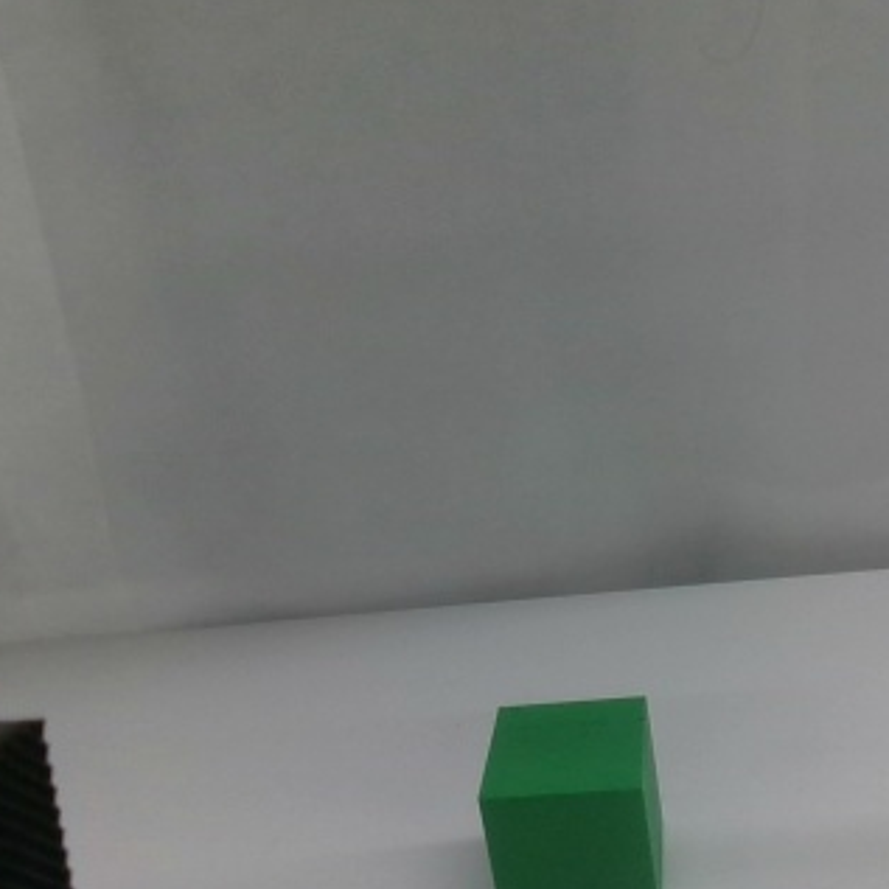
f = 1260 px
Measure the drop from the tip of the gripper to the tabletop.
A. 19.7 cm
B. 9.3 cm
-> A
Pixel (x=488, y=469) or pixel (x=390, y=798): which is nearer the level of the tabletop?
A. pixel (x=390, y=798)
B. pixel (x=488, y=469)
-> A
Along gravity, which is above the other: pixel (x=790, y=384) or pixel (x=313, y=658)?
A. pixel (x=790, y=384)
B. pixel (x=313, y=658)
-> A
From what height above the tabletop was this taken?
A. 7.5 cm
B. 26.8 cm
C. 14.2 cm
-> B
